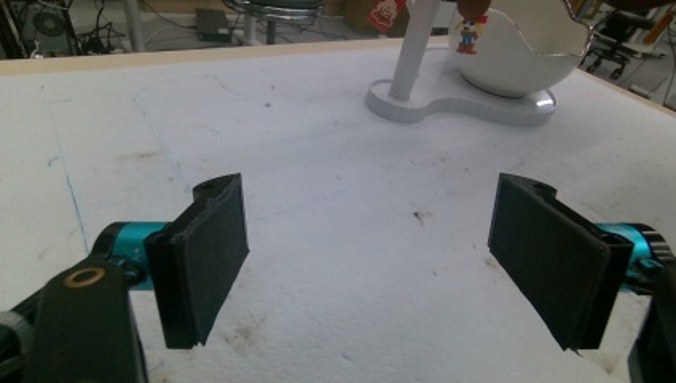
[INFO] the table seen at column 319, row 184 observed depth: 229 mm.
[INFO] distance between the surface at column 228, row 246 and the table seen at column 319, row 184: 143 mm.
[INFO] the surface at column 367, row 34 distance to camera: 2580 mm.
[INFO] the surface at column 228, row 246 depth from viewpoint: 87 mm.
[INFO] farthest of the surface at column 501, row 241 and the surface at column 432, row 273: The surface at column 432, row 273.
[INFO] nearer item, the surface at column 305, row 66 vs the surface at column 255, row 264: The surface at column 255, row 264.
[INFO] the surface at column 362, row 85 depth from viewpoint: 357 mm.
